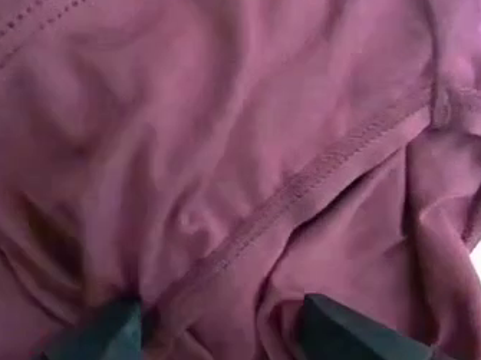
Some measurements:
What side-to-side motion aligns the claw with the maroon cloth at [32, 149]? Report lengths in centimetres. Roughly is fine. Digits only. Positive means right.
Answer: -4
